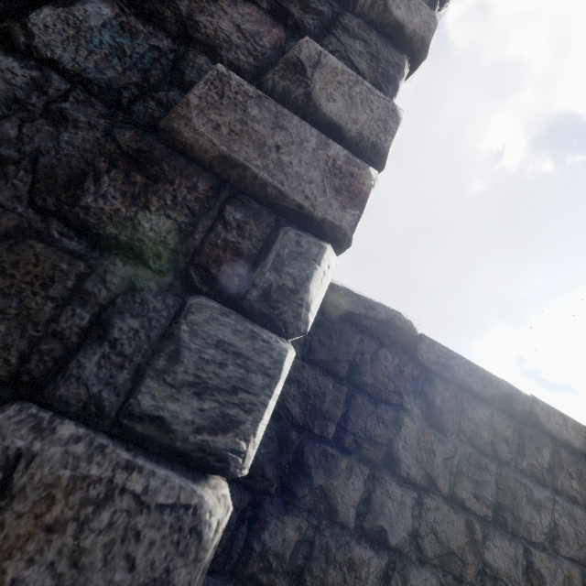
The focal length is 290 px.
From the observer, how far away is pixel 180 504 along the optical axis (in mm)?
652

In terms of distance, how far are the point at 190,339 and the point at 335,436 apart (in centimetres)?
158

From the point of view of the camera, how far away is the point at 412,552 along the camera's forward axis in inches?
75.8

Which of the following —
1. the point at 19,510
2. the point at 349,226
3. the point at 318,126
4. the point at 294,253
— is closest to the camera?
the point at 19,510

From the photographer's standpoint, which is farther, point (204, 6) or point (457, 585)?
point (457, 585)

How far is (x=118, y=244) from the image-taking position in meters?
0.82

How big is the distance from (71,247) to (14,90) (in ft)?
1.69

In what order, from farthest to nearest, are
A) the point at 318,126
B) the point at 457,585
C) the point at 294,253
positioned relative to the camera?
1. the point at 457,585
2. the point at 318,126
3. the point at 294,253

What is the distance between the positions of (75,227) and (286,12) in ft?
4.36

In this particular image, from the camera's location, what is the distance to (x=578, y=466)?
8.45 feet

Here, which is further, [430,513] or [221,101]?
[430,513]

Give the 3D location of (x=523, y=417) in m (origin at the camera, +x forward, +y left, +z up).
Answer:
(2.51, -1.97, -1.06)

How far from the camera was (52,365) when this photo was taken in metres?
0.69

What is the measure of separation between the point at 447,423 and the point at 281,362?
81.7 inches

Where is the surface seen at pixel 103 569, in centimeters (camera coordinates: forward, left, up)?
(58, 38, -55)

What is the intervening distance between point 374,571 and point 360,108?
2578mm

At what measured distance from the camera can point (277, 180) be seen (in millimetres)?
977

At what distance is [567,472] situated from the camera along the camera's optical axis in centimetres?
252

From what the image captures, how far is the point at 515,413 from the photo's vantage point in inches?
98.1

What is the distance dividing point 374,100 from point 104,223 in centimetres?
117

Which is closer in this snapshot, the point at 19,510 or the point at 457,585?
the point at 19,510

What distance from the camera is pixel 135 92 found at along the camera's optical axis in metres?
0.97

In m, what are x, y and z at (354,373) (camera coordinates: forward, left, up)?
(2.15, -0.45, -0.59)
